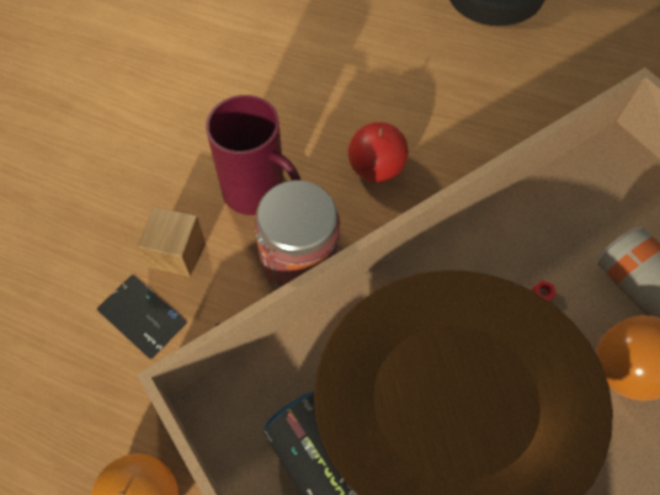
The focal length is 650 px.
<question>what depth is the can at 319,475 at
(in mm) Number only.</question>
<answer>526</answer>
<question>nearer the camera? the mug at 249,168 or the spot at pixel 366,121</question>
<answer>mug at 249,168</answer>
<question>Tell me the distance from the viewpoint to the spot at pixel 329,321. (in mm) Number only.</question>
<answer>656</answer>
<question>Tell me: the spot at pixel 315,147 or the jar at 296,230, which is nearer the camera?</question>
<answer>jar at 296,230</answer>
